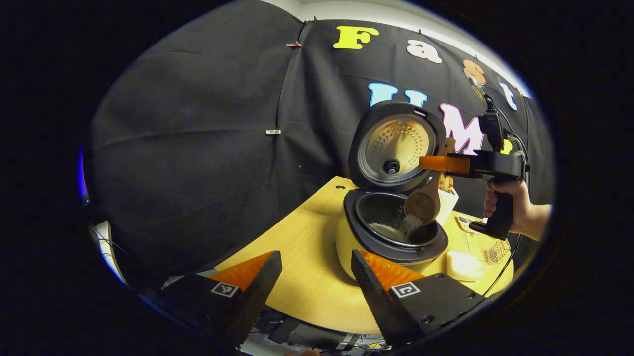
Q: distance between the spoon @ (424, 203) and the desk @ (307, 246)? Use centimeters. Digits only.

32.0

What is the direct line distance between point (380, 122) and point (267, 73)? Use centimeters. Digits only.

72.7

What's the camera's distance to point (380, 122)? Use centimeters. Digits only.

28.1

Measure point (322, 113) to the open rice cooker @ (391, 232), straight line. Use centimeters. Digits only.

76.1

